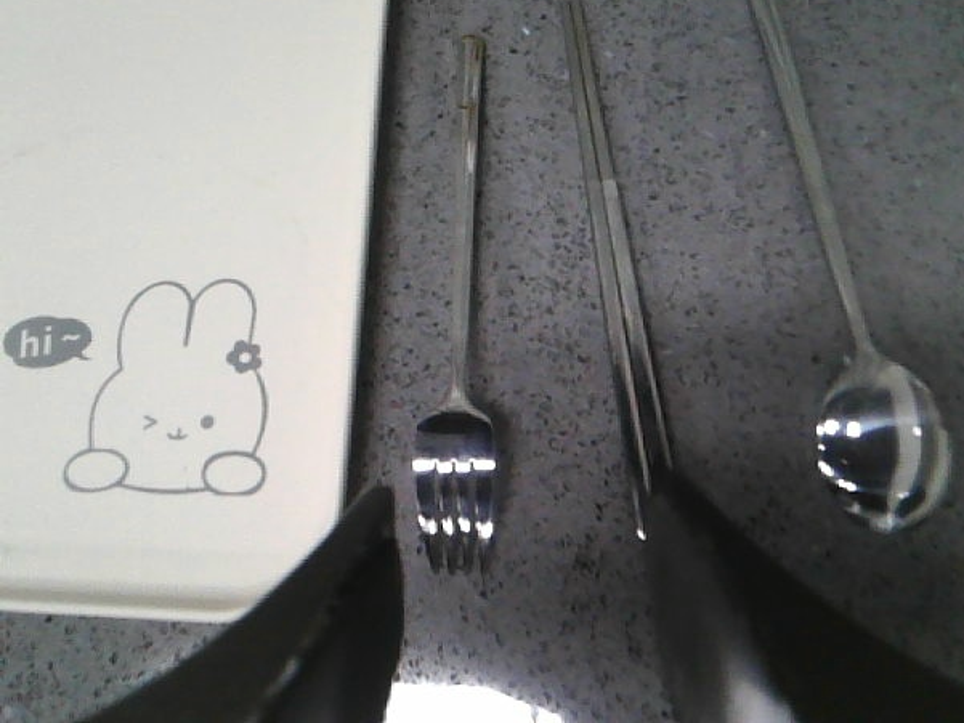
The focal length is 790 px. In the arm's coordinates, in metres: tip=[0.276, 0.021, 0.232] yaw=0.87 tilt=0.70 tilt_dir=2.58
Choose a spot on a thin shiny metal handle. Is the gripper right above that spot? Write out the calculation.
Thin shiny metal handle: at (764, 5)
Going straight down, the gripper lands at: (575, 562)
Offset right in the image ≈ 0.075 m
Offset up in the image ≈ 0.186 m
Image right, in the arm's axes = (cos(yaw), sin(yaw)) = (cos(0.87), sin(0.87)) = (0.645, 0.764)
Image up, in the arm's axes = (-sin(yaw), cos(yaw)) = (-0.764, 0.645)
Move = offset right × image right + offset up × image up = 0.075 × (0.645, 0.764) + 0.186 × (-0.764, 0.645) = (-0.094, 0.177) m
Target = tip + move = (0.276, 0.021) + (-0.094, 0.177) = (0.182, 0.198) m
Length of the move = √((-0.094)² + 0.177²) = 0.200 m
Lined up (within 0.02 m)? 0.200 ≥ 0.02, so no
